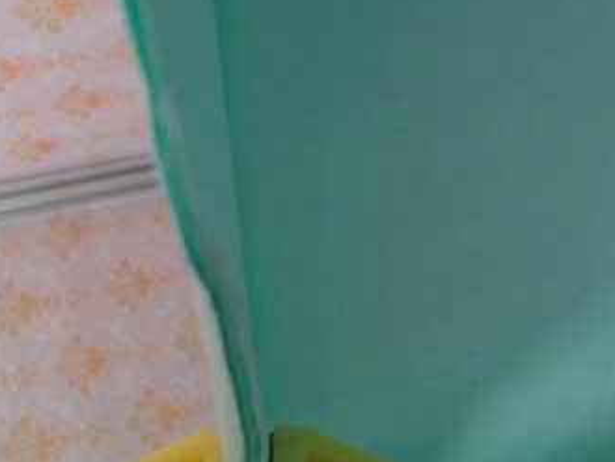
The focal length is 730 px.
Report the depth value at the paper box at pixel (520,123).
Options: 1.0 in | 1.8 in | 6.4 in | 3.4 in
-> 3.4 in
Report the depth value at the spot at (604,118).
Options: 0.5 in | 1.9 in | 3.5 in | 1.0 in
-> 3.5 in
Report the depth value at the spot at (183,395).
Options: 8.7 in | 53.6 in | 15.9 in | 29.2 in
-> 29.2 in
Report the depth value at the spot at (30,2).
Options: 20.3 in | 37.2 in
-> 20.3 in
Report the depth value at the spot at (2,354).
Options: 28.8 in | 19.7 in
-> 28.8 in
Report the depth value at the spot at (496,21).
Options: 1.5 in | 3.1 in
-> 3.1 in
